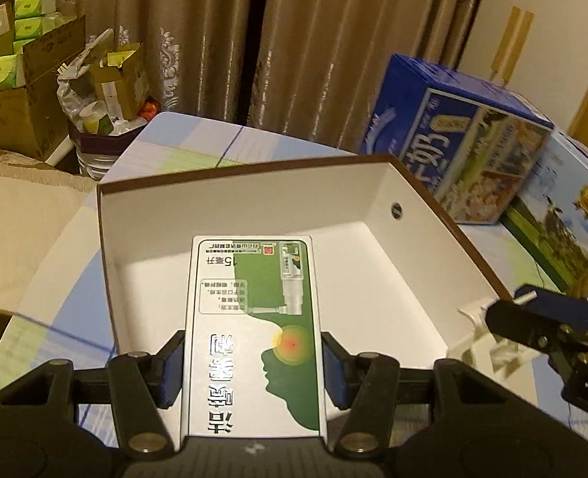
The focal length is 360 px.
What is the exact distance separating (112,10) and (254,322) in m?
1.693

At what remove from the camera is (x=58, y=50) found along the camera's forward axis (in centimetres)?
83.8

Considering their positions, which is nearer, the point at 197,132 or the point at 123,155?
the point at 123,155

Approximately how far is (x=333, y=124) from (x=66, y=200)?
44.64 inches

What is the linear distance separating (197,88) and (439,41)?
1027 mm

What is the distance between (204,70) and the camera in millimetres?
1375

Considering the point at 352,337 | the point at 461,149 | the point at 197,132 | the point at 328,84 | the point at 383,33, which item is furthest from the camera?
the point at 328,84

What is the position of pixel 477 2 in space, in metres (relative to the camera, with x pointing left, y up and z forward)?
(-0.711, 0.879, 1.006)

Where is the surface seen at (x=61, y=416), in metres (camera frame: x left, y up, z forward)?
(0.048, -0.037, 0.057)

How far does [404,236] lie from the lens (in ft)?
1.453

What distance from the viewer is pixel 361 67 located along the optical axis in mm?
1362

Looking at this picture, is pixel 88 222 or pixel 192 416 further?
pixel 88 222

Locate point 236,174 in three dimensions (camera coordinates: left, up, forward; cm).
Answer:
(5.6, 6.4, 34.9)

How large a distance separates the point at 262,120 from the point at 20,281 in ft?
3.906

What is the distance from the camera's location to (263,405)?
0.118 meters

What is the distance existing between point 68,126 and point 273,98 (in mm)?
838

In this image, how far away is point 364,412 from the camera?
2.79 inches

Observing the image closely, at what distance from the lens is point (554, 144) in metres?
0.477

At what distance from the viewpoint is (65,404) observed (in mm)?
63

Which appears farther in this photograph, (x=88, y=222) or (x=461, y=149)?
(x=461, y=149)

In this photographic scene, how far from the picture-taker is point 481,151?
1.482 feet

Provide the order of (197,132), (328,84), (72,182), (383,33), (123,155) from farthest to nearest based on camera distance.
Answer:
(328,84) > (383,33) > (72,182) > (197,132) > (123,155)

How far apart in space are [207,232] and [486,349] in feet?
1.000
